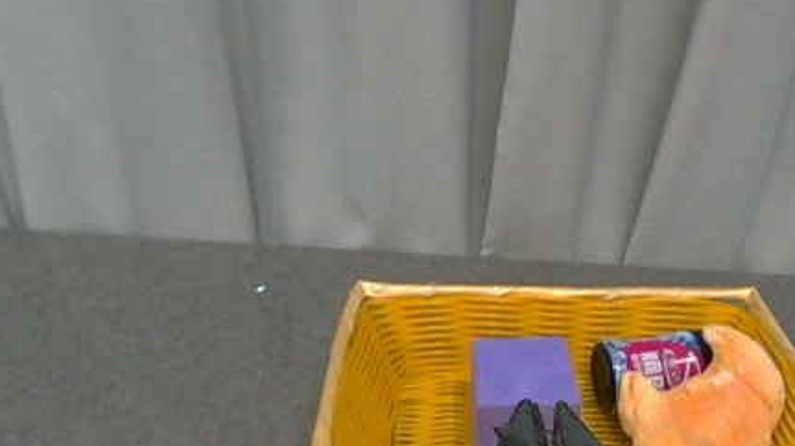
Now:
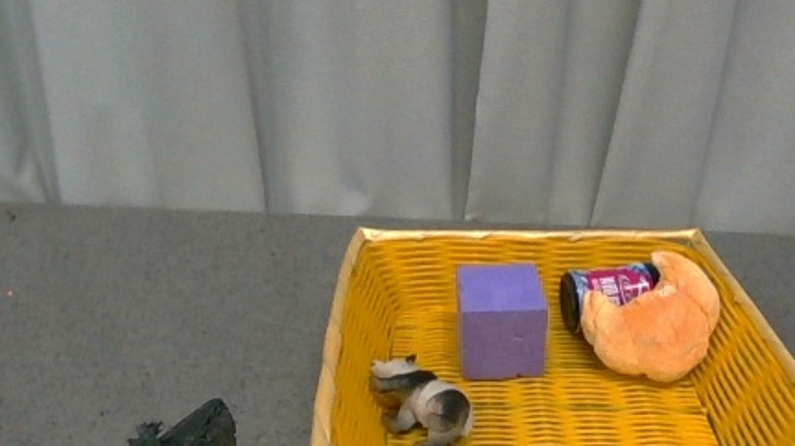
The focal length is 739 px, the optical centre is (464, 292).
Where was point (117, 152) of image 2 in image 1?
[86, 174]
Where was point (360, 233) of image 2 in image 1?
[359, 287]
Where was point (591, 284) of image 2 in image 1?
[630, 362]
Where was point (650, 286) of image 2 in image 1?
[700, 366]
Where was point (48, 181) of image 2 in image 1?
[11, 203]
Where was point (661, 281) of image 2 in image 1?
[714, 362]
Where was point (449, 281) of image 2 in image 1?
[462, 344]
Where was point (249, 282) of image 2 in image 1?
[232, 335]
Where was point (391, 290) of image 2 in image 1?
[395, 354]
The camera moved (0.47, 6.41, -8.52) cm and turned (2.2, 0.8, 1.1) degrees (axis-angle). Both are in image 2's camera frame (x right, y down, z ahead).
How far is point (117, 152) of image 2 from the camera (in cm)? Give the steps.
Match in image 1: (86, 174)
Lens distortion: small
Without the rotation = (86, 174) rotated by (-2.2, -0.8, -1.1) degrees = (73, 210)
Shift in y = 210 − 152 = 58 px
Pixels from centre = 210 − 292 = -82 px
Depth = (focal length × move down − pixels from centre × move ahead) / shift = (739 × 6.41 − (-82) × (-8.52)) / 58 = (4736.99 − 698.64) / 58 = 4038.35 / 58 = 69.6 cm
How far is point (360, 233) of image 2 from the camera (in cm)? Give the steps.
Match in image 1: (359, 287)
Lens distortion: small
Without the rotation = (359, 287) rotated by (-2.2, -0.8, -1.1) degrees = (349, 318)
Shift in y = 318 − 233 = 85 px
Pixels from centre = 318 − 292 = 26 px
Depth = (focal length × move down − pixels from centre × move ahead) / shift = (739 × 6.41 − 26 × (-8.52)) / 85 = (4736.99 − (-221.52)) / 85 = 4958.51 / 85 = 58.3 cm
